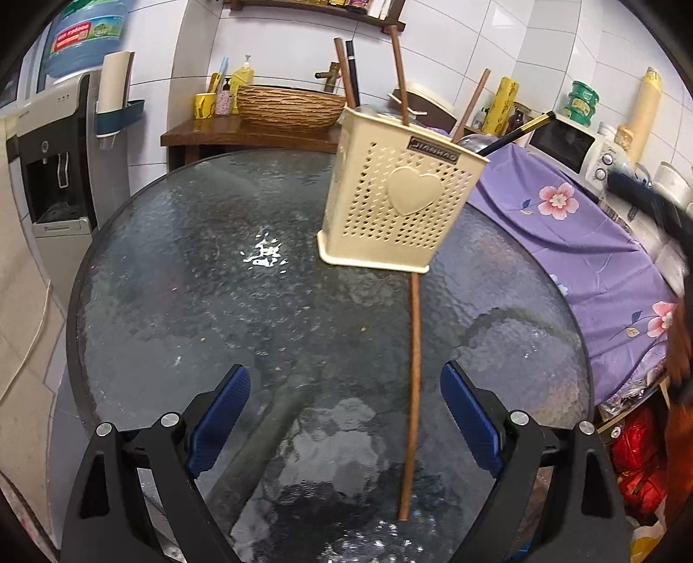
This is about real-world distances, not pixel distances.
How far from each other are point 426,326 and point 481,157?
17.3 cm

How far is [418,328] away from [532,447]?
19.1 centimetres

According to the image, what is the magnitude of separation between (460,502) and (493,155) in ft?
3.944

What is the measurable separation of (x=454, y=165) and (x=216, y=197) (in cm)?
30.8

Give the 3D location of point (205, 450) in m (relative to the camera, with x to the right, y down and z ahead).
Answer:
(-0.045, 0.051, 0.065)

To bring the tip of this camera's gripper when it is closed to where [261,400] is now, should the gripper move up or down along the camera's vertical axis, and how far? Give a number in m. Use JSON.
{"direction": "down", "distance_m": 0.038}

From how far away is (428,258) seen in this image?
0.966 feet

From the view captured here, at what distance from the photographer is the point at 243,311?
0.208 metres

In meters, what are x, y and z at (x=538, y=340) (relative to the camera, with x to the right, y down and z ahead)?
(0.257, 0.066, 0.284)

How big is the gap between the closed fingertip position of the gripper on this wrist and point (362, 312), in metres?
0.112

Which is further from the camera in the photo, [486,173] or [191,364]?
[486,173]

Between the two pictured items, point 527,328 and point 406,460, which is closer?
point 406,460

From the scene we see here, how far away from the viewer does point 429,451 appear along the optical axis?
6.24 inches

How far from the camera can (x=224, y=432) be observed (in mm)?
80

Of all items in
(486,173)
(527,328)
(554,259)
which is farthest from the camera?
(486,173)

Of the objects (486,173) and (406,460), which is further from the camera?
(486,173)

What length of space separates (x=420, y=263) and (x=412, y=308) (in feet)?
0.214

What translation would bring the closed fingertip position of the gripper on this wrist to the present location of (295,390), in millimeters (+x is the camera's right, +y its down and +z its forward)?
(-35, 33, 41)

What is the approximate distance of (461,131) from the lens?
24.0 centimetres

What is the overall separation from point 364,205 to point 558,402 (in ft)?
1.019

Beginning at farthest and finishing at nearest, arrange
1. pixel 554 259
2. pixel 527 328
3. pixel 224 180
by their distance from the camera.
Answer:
pixel 554 259, pixel 224 180, pixel 527 328

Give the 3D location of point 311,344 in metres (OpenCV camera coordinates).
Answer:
(-0.027, 0.041, 0.203)

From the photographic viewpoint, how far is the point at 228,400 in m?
0.087

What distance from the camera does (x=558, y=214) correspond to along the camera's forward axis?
0.655 m

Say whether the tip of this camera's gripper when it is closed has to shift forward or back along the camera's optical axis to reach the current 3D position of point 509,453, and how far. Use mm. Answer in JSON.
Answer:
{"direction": "back", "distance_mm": 74}

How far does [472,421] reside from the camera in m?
0.079

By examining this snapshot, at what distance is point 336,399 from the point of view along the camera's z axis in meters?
0.175
